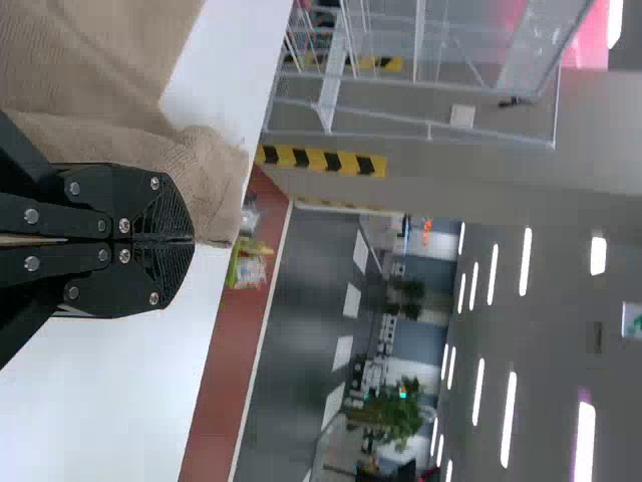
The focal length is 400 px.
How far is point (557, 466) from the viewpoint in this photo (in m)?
3.875

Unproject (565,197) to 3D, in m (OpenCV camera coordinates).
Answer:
(1.246, -0.215, 2.039)

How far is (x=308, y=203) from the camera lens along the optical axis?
3093mm

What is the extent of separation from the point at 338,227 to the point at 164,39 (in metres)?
4.905

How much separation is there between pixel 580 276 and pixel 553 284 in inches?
31.54

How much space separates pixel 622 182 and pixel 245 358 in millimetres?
2444

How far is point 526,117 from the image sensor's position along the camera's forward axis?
6.743 ft

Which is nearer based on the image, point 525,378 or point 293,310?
point 293,310

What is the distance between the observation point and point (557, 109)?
6.078 feet

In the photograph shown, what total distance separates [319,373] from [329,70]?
434.8cm

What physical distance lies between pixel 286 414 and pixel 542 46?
3.826 meters

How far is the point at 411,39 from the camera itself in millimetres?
2140

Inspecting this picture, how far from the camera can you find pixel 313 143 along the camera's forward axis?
89.54 inches

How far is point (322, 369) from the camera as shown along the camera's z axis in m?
5.579

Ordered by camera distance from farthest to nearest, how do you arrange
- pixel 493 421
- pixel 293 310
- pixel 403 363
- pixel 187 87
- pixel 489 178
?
pixel 403 363, pixel 493 421, pixel 293 310, pixel 489 178, pixel 187 87

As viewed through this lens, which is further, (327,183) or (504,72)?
(327,183)

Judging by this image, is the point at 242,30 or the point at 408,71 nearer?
the point at 242,30

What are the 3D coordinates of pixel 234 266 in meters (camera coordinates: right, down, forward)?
(-0.446, 0.137, 1.934)

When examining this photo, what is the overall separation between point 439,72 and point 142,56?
2.238 metres

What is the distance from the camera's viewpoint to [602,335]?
11.136 feet

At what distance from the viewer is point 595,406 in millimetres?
3329

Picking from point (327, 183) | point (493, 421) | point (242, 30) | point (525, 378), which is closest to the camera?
point (242, 30)

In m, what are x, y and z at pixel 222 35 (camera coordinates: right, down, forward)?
(-0.110, -0.217, 0.419)
